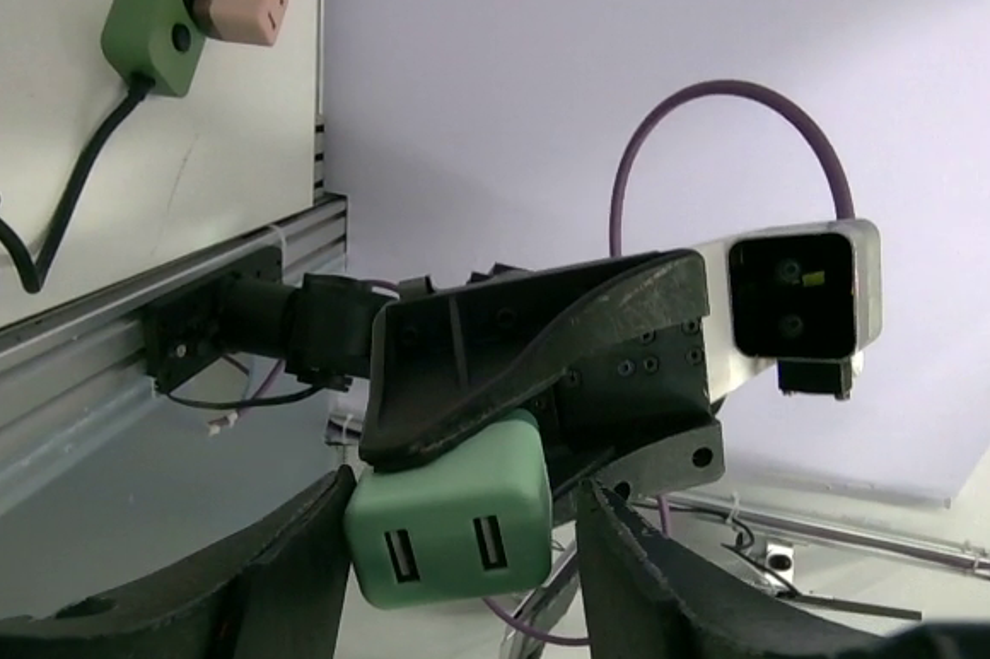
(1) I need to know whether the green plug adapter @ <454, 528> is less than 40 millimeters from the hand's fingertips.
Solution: yes
